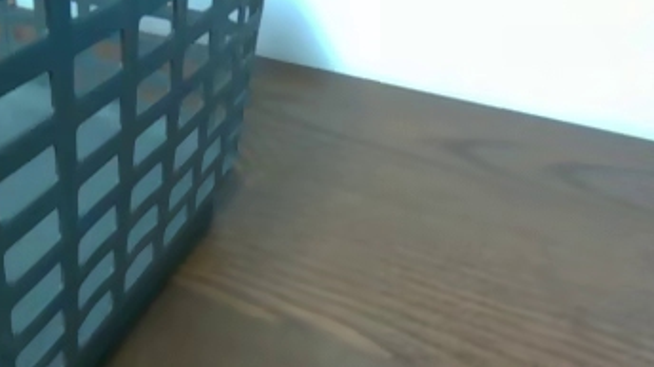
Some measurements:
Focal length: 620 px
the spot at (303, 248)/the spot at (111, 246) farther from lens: The spot at (303, 248).
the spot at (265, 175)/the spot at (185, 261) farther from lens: The spot at (265, 175).
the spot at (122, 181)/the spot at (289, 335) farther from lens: The spot at (289, 335).
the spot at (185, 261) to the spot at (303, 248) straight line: 7.6 cm.
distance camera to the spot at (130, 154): 22.6 cm.
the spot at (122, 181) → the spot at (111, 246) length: 2.9 cm.
